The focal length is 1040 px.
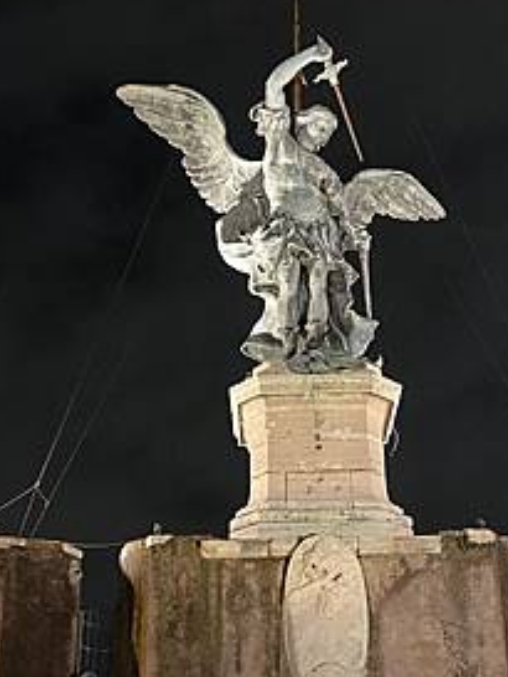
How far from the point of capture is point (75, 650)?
41.5 ft

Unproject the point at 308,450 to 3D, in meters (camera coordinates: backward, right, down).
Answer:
(-13.95, 0.74, 1.50)

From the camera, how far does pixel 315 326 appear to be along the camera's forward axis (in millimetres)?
14751

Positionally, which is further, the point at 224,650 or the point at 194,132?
the point at 194,132

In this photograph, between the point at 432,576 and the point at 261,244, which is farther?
the point at 261,244

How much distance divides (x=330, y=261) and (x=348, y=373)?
175cm

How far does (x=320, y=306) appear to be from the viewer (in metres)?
14.8

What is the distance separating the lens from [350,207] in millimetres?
15848

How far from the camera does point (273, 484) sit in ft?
44.9

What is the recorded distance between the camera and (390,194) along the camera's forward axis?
1593 centimetres

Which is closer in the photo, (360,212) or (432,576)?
(432,576)

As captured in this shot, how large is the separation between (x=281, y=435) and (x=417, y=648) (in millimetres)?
3502

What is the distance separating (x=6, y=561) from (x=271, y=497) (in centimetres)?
343

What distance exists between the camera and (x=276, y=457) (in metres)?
13.9

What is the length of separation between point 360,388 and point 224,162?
408 centimetres

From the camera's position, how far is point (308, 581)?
12104 mm

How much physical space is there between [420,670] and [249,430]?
4198 millimetres

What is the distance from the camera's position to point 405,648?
39.3ft

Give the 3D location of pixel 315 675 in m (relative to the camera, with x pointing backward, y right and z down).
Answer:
(-11.60, 0.70, 3.84)

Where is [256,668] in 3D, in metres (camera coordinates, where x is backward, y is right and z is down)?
(-11.85, 0.03, 3.82)

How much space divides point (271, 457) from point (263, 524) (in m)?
1.04
